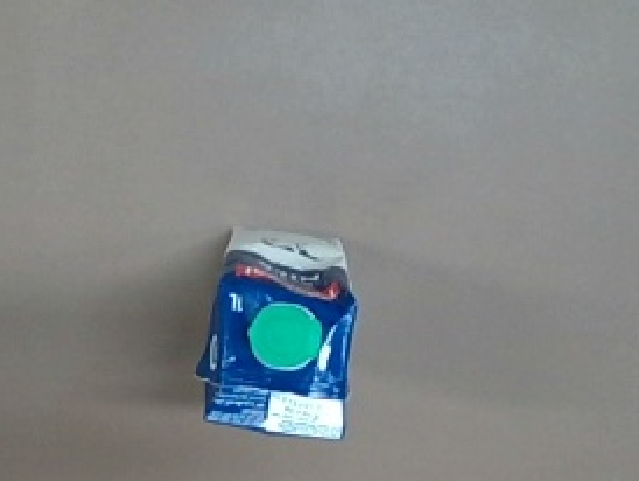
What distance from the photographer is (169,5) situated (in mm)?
611

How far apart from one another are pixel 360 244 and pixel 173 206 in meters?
0.13

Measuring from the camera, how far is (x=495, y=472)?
2.165 ft

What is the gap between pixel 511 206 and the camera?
2.102 ft

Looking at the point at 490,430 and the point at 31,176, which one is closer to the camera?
the point at 31,176

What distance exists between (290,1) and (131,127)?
13.3cm

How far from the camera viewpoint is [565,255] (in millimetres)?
647

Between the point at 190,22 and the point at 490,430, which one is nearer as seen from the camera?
the point at 190,22

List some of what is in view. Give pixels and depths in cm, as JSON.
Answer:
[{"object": "milk", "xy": [278, 342], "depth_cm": 43.3}]

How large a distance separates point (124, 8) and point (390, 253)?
0.795 feet

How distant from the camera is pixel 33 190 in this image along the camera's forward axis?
616 millimetres

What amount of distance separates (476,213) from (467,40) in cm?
11.4

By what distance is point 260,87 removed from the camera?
62.1 cm

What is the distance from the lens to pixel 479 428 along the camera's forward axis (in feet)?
2.15

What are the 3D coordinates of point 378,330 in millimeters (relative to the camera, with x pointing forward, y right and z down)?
(643, 41, 65)

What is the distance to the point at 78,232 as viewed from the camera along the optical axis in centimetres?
62.1

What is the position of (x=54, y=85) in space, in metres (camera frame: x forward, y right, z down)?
(0.611, -0.179, -0.104)
